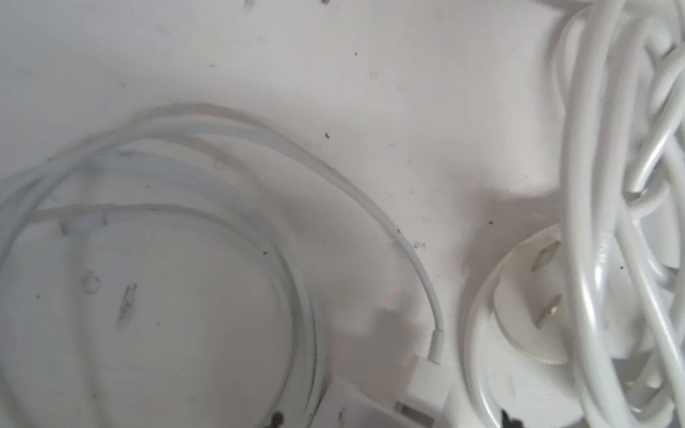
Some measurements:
If you measured from the camera, how much farther would the point at 302,16 be than the point at 85,342? Reply in plain English.
The distance from the camera to the point at 302,16 minus the distance to the point at 85,342 comes out to 2.4 centimetres.
Out of the point at 502,301 and the point at 613,109, which one is the farther away? Reply in plain English.
Of the point at 502,301 and the point at 613,109, the one farther from the camera is the point at 502,301.
Please tell me the depth of the point at 604,374 as seen from the camera. Reply in plain English.
The estimated depth of the point at 604,374 from the camera is 10.2 centimetres.
I'd like the distance from the camera to the point at 53,27. Reply in plain English.
The z-distance from the camera to the point at 53,27 is 12.8 centimetres.
How far does the point at 111,95 sit from the point at 302,16? Reply in plain English.
Taking depth into account, the point at 302,16 and the point at 111,95 are 6.3 centimetres apart.
Checking: how far is the point at 111,95 from my camera right now? Reply in plain English.
The range from the camera to the point at 111,95 is 12.9 centimetres.
Checking: how far is the point at 53,27 from the point at 85,342? Reply in plain English.
In the real scene, the point at 53,27 and the point at 85,342 are separated by 8.3 centimetres, point to point.
what's the real distance the point at 604,374 to the point at 613,109
Reply in plain English.
The Euclidean distance from the point at 604,374 to the point at 613,109 measures 6.4 centimetres.
